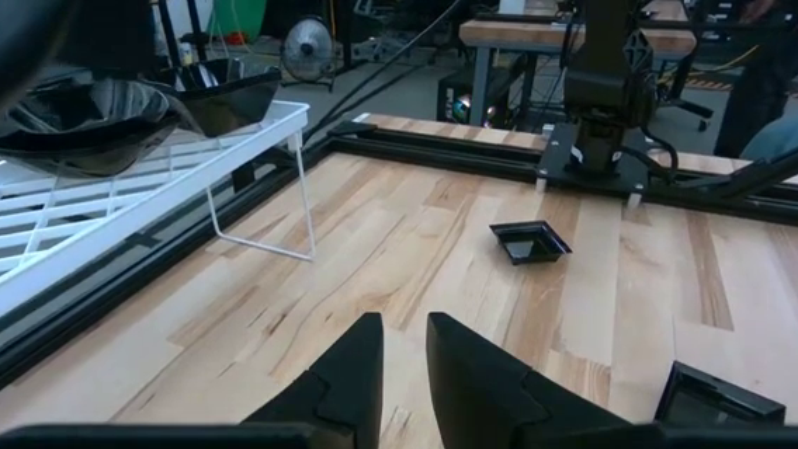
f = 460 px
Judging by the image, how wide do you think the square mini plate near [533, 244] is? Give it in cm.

6.0 cm.

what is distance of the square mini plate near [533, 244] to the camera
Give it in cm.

45.6 cm.

